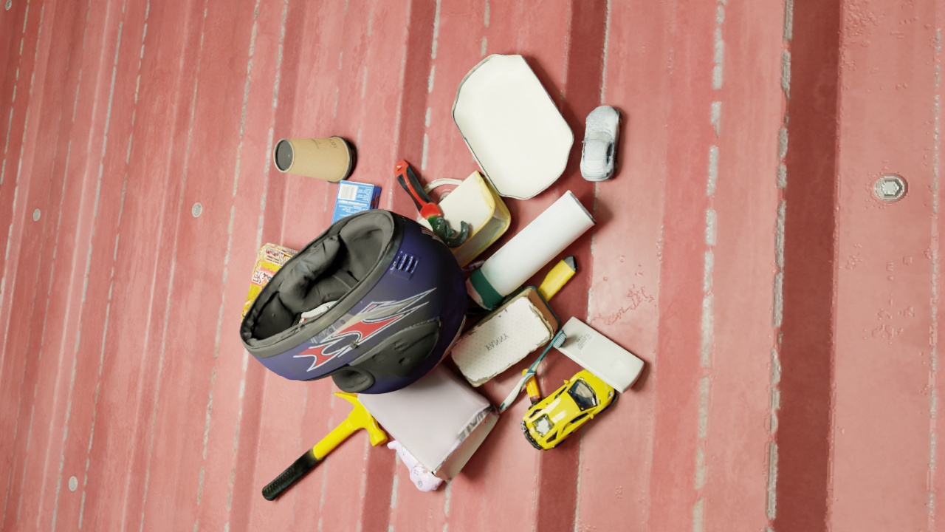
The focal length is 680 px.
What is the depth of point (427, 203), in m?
1.159
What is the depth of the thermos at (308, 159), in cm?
128.3
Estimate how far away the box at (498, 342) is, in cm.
106.2
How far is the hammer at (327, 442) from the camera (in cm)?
125.5
